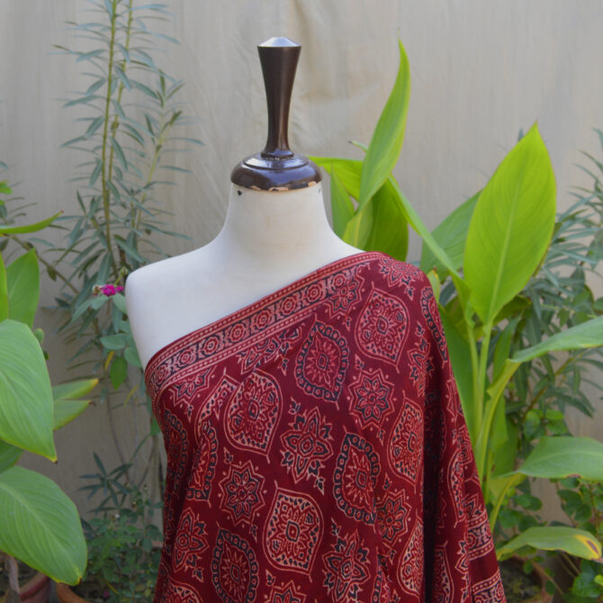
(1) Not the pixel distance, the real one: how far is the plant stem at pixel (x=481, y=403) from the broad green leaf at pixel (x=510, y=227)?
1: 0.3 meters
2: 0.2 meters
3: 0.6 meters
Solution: 1
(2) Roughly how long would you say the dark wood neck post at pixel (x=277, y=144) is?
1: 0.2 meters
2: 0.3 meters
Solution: 1
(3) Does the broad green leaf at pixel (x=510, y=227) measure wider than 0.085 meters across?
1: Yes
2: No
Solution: 1
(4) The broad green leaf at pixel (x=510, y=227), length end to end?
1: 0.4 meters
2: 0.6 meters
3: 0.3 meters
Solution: 3
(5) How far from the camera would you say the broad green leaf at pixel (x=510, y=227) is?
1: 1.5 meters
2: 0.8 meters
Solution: 1
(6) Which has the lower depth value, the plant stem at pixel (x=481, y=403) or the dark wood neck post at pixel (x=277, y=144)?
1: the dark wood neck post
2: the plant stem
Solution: 1
